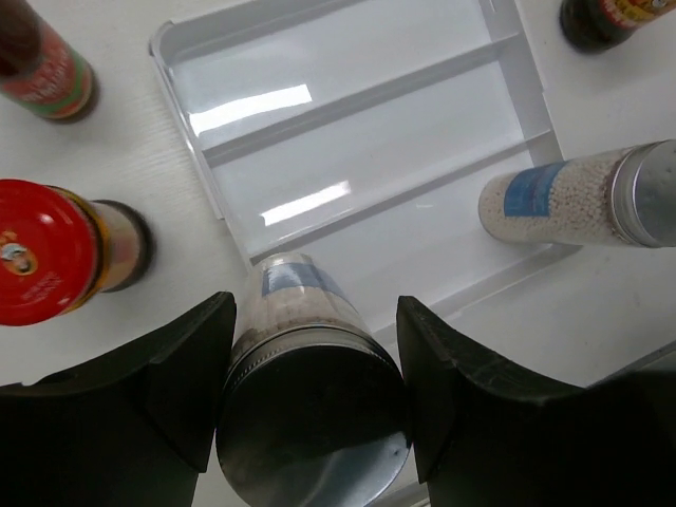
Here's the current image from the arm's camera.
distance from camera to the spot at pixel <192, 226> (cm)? 32 cm
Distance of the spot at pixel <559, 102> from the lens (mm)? 372 mm
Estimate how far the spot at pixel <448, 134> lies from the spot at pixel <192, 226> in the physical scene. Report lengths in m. 0.22 m
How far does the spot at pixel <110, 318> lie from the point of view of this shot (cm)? 32 cm
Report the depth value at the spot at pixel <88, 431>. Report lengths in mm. 64 mm
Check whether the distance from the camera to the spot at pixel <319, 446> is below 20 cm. yes
